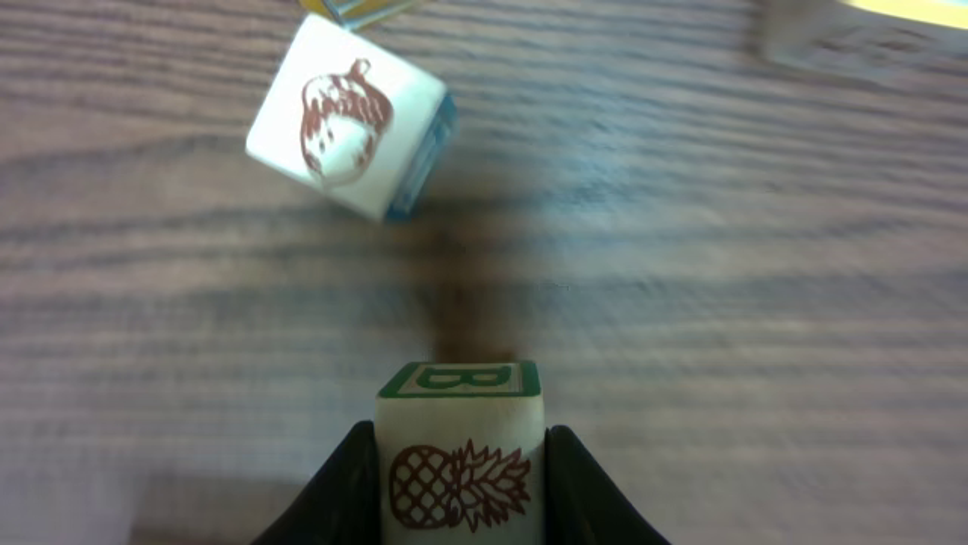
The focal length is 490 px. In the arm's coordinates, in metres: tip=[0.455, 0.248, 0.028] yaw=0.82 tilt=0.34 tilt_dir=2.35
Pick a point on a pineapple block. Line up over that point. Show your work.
Pineapple block: at (459, 411)
Going straight down, the gripper lands at: (478, 450)
Gap right in the picture ≈ -0.004 m
Gap up in the picture ≈ 0.013 m
Picture right, in the arm's axes = (cos(yaw), sin(yaw)) = (cos(0.82), sin(0.82)) = (0.682, 0.731)
Picture up, in the arm's axes = (-sin(yaw), cos(yaw)) = (-0.731, 0.682)
Move = gap right * picture right + gap up * picture up = -0.004 * (0.682, 0.731) + 0.013 * (-0.731, 0.682) = (-0.012, 0.006) m
New position = tip + move = (0.455, 0.248) + (-0.012, 0.006) = (0.443, 0.254) m
Distance to move = sqrt((-0.012)^2 + 0.006^2) = 0.013 m
Lined up before moving (within 0.02 m)? 0.013 < 0.02, so yes
